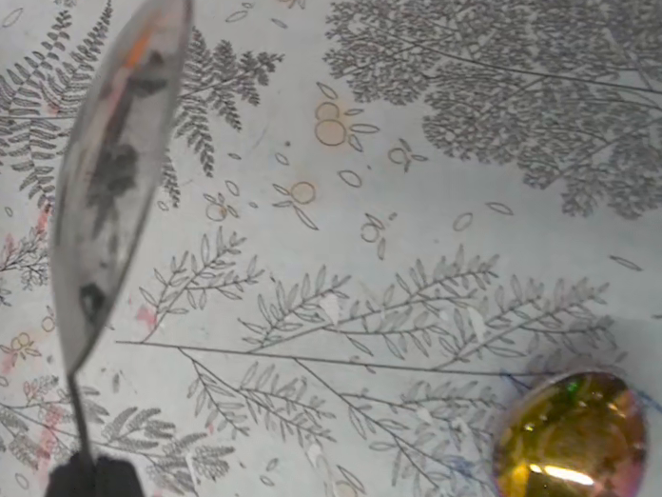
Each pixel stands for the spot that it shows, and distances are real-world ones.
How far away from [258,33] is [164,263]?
0.314ft

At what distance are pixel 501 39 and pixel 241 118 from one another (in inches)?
3.76

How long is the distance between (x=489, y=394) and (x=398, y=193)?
6.6 cm

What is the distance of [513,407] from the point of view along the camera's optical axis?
249mm

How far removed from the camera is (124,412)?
0.250 m

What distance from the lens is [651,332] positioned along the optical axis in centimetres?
25.1

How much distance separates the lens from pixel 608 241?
25.3cm

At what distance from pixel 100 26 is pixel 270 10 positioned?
0.075 metres

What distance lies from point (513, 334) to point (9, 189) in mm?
197

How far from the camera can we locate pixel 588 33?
25.9 cm

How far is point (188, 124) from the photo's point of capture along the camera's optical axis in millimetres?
259

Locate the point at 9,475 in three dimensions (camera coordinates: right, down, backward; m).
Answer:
(-0.126, 0.088, -0.248)

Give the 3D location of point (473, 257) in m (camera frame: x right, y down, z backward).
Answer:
(0.044, 0.001, -0.253)

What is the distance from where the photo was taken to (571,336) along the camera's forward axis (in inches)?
9.88

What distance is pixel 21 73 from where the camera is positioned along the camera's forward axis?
0.862 ft

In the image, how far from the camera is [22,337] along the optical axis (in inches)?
9.92

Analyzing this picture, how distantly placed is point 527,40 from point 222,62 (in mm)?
108

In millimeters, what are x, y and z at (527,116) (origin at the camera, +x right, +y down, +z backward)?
(63, -45, -257)
